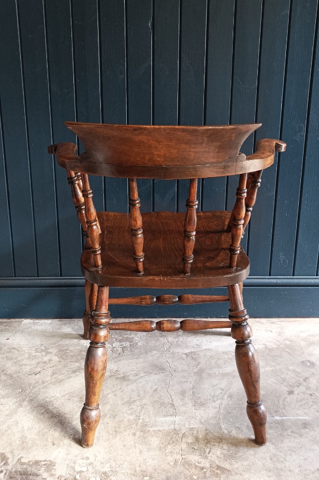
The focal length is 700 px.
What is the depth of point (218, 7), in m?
2.525
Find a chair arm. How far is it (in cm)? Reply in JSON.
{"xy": [267, 149], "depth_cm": 203.7}
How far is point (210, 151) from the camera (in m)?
1.844
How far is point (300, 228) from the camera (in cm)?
279.7
